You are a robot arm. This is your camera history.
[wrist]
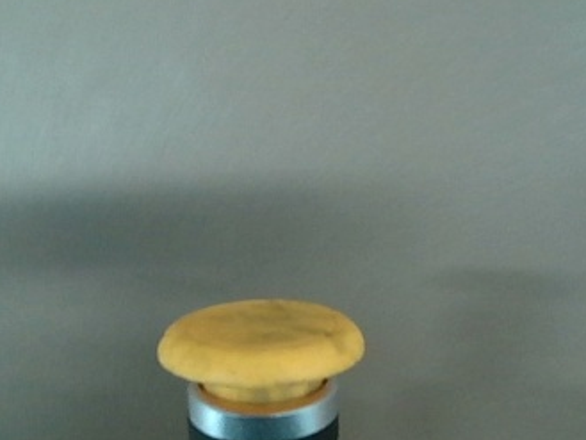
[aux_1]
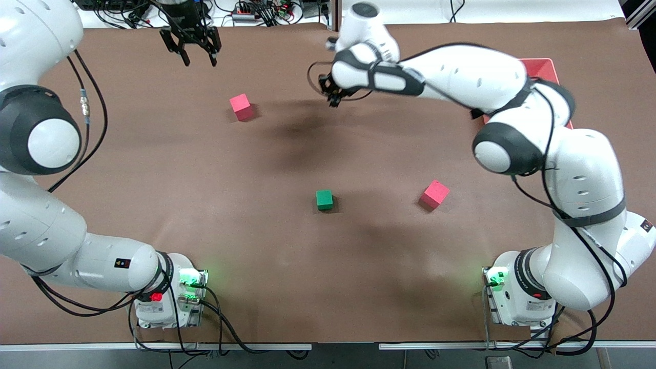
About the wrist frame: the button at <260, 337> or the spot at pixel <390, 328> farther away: The spot at pixel <390, 328>
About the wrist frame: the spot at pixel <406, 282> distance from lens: 23.1 cm
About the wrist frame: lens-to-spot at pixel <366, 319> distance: 23.4 cm
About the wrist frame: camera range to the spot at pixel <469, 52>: 22.0 cm
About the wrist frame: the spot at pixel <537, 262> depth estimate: 22.3 cm
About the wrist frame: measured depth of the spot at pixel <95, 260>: 24.7 cm
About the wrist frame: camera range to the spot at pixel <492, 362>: 23.0 cm
